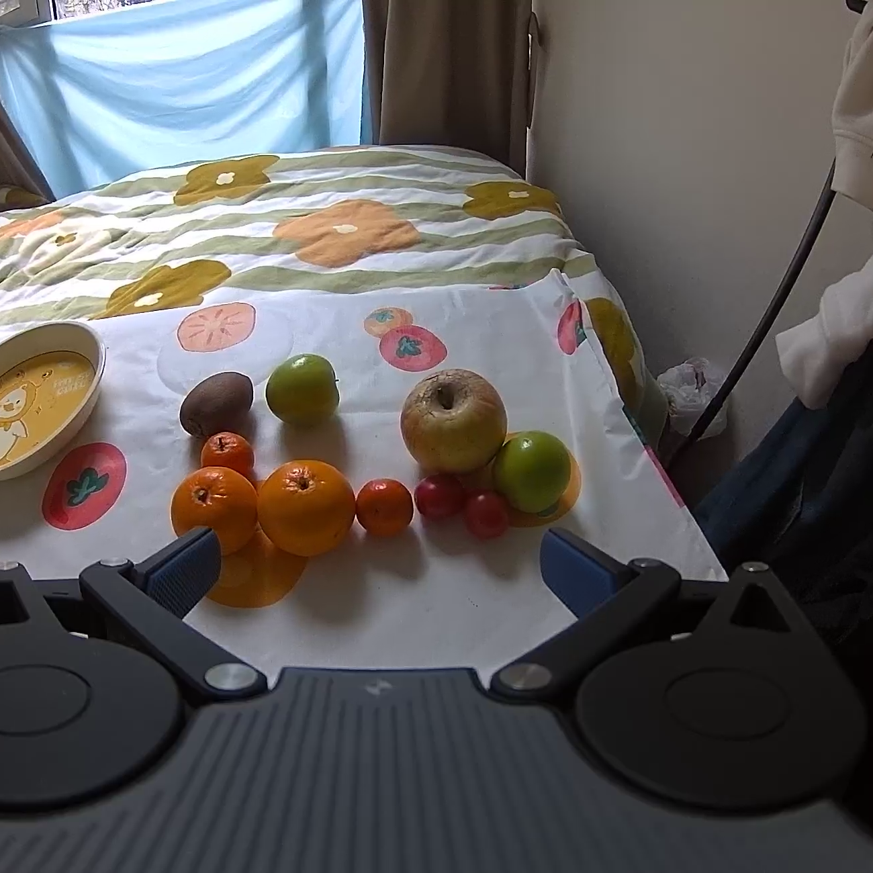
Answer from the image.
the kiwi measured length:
6.3 cm
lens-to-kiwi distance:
36.2 cm
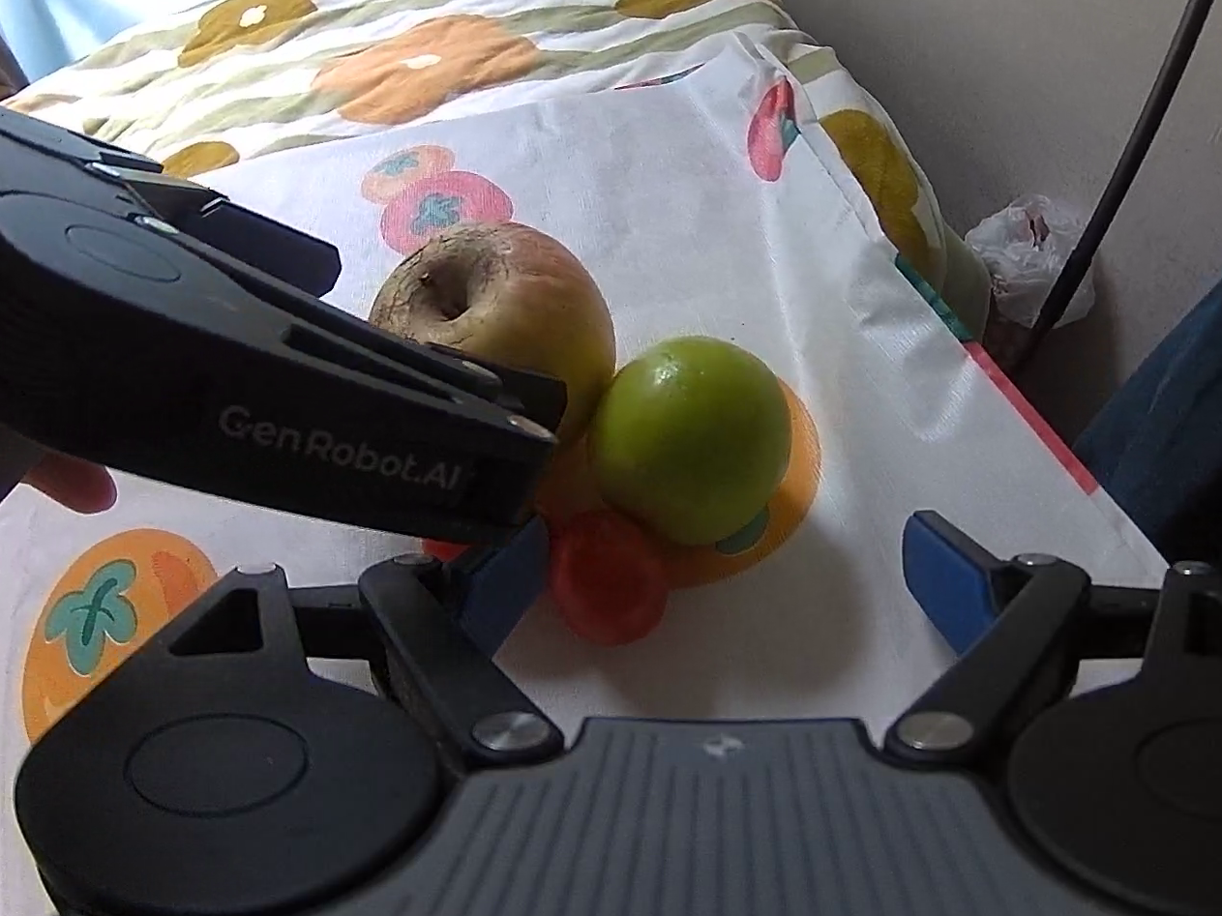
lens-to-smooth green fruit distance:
16.8 cm
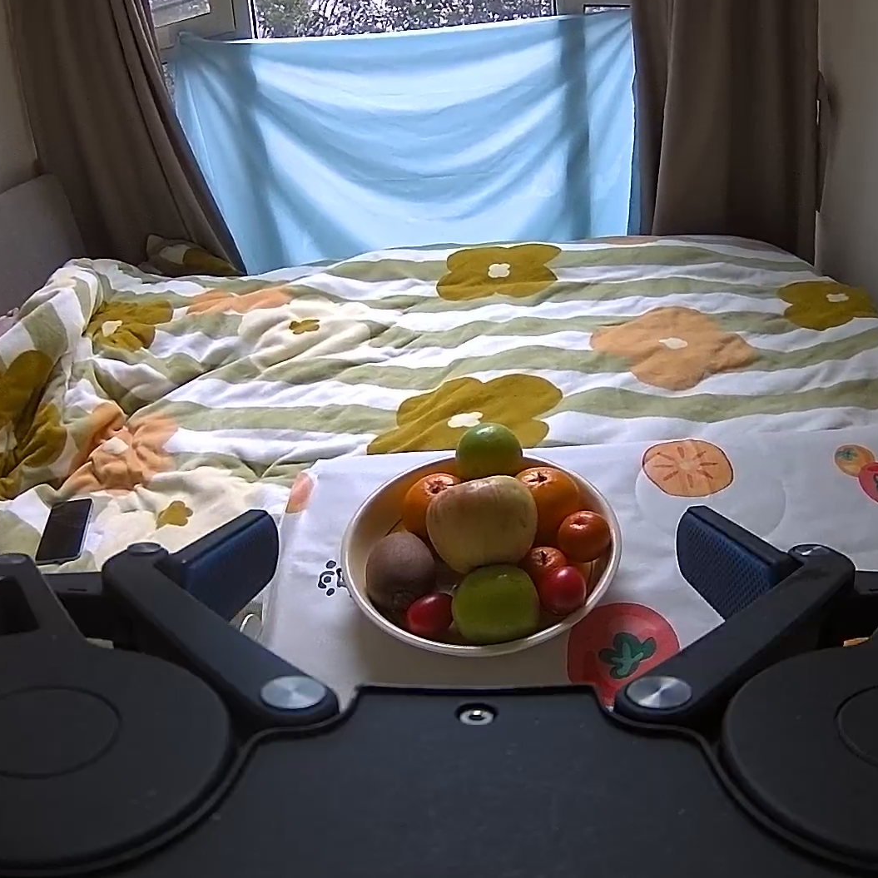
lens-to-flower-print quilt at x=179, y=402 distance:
105.0 cm
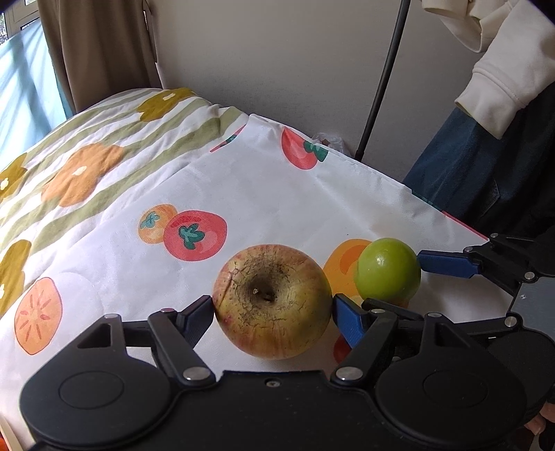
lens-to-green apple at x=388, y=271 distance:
16.2 cm
